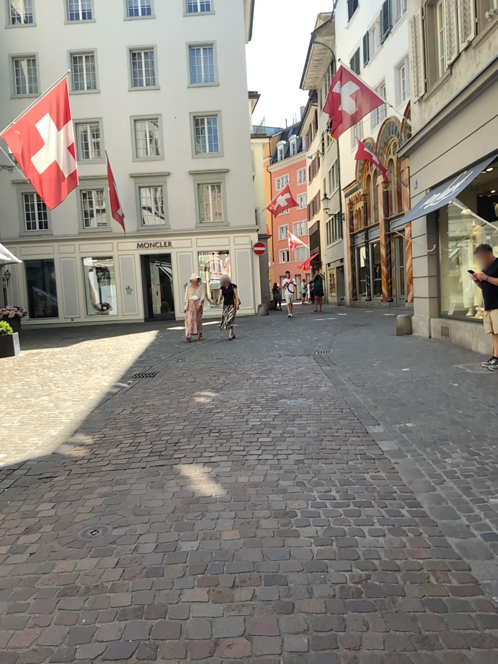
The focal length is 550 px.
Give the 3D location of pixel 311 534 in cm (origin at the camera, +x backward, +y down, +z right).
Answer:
(-283, 105, 31)

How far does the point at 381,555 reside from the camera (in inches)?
103

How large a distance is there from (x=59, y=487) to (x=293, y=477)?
1.57 m

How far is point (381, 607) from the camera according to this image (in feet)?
7.27

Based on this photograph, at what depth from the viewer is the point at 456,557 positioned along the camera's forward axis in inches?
102

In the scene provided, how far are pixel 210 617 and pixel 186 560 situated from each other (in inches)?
18.6

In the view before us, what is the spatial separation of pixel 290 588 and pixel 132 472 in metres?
1.88

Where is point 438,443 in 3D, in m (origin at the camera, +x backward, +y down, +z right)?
(-4.28, 0.88, 1.46)

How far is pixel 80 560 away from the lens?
2691 millimetres

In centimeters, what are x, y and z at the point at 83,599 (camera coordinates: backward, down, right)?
(-235, 114, -71)

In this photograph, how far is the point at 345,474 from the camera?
3.71 m

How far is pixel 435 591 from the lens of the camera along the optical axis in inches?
91.3

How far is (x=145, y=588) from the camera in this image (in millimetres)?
2391

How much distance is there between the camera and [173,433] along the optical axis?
4863mm

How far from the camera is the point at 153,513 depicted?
3.18 metres
